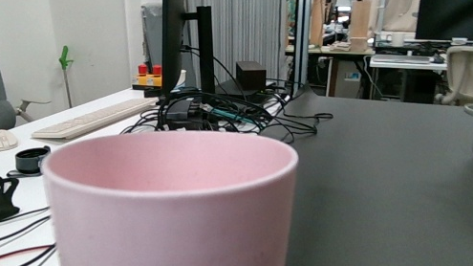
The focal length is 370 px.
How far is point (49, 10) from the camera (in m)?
2.478
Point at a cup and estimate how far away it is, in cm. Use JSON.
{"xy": [174, 243], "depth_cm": 7.5}
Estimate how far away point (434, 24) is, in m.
2.554
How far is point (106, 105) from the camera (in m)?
1.345
